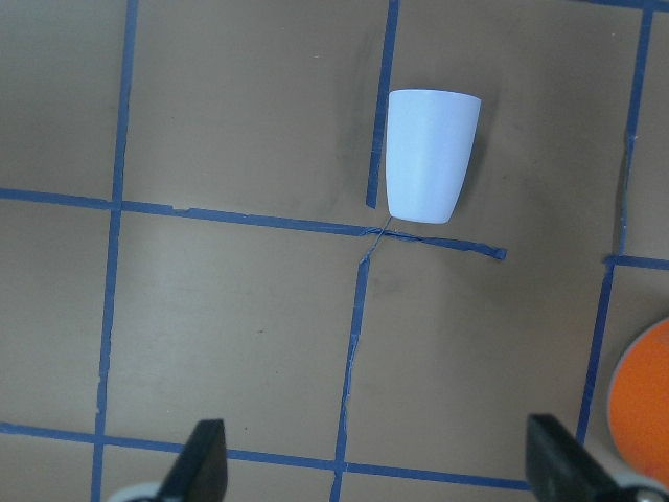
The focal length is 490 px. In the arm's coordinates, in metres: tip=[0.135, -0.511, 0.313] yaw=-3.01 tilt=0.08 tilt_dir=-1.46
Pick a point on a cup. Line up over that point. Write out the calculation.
Cup: pixel (431, 130)
Going straight down, the gripper lands at: (351, 303)
Offset right in the picture ≈ 0.065 m
Offset up in the picture ≈ 0.149 m
Picture right, in the arm's axes = (cos(yaw), sin(yaw)) = (cos(-3.01), sin(-3.01)) = (-0.991, -0.131)
Picture up, in the arm's axes = (-sin(yaw), cos(yaw)) = (0.131, -0.991)
Move = offset right · picture right + offset up · picture up = 0.065 · (-0.991, -0.131) + 0.149 · (0.131, -0.991) = (-0.045, -0.156) m
Target = tip + move = (0.135, -0.511) + (-0.045, -0.156) = (0.090, -0.667) m
Distance to move = √((-0.045)² + (-0.156)²) = 0.162 m
Lined up to begin with (within 0.02 m)? 0.162 ≥ 0.02, so no
